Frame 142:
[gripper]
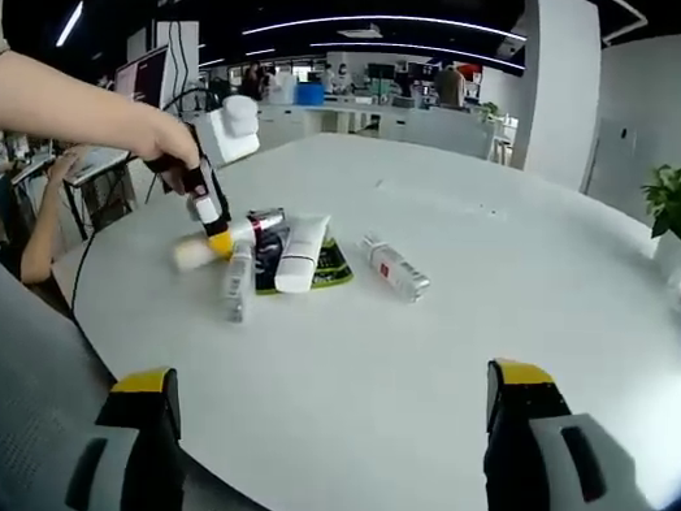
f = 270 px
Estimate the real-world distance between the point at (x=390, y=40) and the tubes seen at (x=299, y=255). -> 235.0 inches.
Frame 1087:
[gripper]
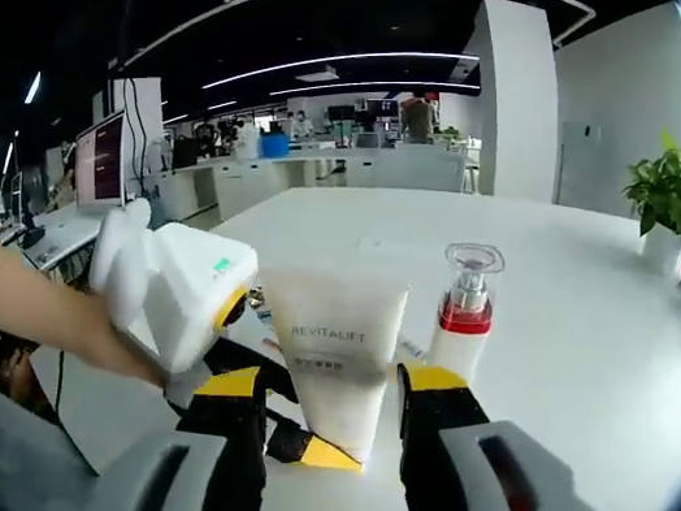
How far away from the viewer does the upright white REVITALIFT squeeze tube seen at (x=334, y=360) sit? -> 4.5 inches.
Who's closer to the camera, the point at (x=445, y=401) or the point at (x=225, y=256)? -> The point at (x=445, y=401).
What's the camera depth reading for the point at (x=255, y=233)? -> 27.1 inches.
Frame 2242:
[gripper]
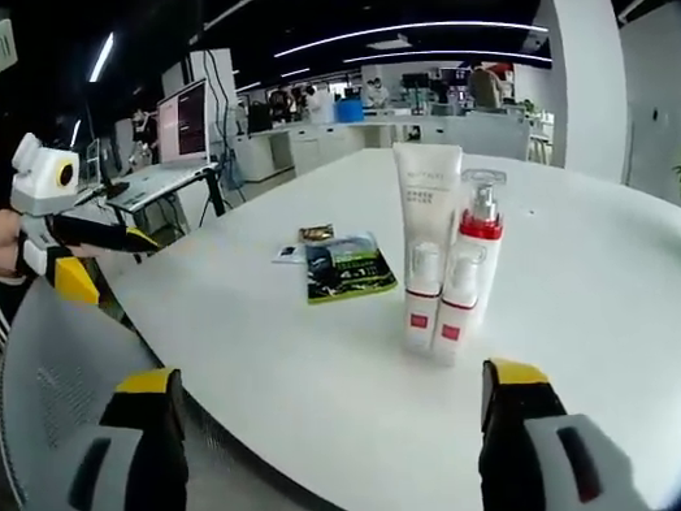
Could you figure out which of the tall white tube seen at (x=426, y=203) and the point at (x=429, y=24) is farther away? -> The point at (x=429, y=24).
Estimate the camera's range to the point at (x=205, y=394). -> 9.0 inches.
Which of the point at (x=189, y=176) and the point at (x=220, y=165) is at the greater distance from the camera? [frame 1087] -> The point at (x=189, y=176).
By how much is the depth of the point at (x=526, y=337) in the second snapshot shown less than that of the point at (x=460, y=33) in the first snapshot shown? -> 127.9 inches.
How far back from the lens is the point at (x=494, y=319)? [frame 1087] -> 13.3 inches.
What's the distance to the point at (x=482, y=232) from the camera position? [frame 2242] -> 7.8 inches.
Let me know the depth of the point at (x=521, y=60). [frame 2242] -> 133.3 inches.
